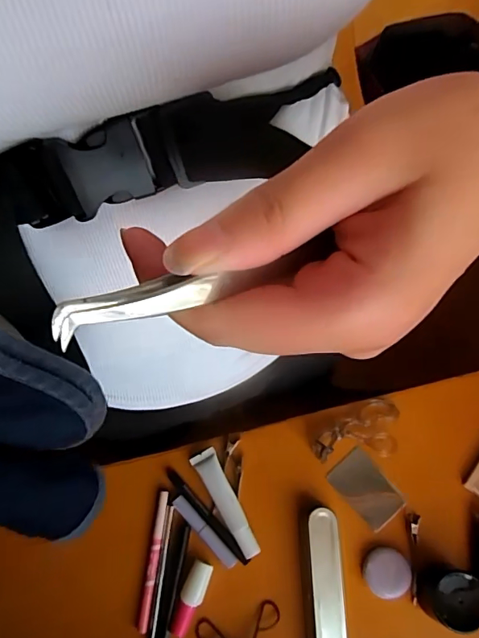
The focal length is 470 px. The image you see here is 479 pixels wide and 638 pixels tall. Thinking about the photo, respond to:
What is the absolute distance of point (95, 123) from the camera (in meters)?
0.224

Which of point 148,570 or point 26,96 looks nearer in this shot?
point 26,96

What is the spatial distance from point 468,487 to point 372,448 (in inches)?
4.24

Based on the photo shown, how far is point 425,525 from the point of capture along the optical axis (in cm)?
47.7

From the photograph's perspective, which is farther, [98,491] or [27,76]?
[98,491]

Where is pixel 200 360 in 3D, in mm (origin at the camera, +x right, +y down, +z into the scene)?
(-27, 29, 321)

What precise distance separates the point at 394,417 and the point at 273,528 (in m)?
0.176

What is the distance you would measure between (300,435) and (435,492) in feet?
0.500

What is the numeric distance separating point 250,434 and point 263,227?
0.421 meters

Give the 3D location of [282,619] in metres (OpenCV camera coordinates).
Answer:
(0.042, 0.299, 0.451)

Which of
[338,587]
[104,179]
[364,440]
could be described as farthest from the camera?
[364,440]

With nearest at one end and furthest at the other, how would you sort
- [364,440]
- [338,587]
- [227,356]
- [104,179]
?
1. [104,179]
2. [227,356]
3. [338,587]
4. [364,440]

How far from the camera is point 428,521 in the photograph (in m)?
0.479

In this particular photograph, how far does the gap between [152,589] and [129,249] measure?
0.432 m

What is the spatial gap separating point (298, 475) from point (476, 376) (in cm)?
23.4

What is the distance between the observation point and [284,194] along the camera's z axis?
4.92 inches

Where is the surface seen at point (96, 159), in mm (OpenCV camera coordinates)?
(-66, -73, 223)

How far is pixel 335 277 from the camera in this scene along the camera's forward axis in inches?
4.83

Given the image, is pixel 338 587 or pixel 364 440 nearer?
pixel 338 587

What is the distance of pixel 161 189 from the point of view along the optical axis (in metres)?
0.240

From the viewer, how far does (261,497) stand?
0.490m

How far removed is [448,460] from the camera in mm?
509

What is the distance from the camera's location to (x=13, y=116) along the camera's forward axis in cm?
21.3
